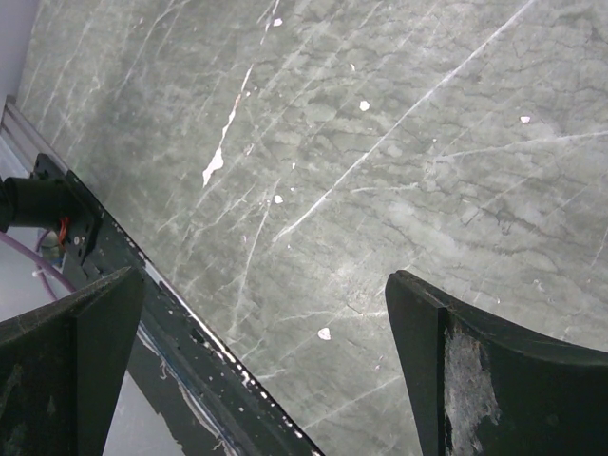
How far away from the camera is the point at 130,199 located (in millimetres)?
443

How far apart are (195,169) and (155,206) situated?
7.1 cm

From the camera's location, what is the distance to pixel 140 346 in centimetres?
41.4

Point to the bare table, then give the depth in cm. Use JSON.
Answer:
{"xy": [441, 142], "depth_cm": 25.0}

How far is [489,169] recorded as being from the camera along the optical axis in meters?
0.234

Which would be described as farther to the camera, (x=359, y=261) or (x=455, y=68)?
(x=359, y=261)

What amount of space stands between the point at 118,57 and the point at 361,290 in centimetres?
39.9

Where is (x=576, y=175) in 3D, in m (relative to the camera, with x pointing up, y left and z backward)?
(0.026, -0.135, -0.211)

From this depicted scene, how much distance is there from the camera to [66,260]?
1.701 ft

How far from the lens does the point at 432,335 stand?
107 mm

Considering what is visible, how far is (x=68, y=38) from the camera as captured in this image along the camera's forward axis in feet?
1.790

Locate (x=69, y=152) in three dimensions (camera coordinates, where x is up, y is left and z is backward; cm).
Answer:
(10.2, 31.6, -53.4)

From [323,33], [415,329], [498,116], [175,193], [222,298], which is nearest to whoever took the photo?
[415,329]

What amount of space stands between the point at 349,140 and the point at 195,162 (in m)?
0.163

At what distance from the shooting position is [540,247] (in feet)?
0.720

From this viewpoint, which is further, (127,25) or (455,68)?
(127,25)

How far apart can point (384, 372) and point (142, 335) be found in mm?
263

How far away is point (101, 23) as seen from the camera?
0.494 meters
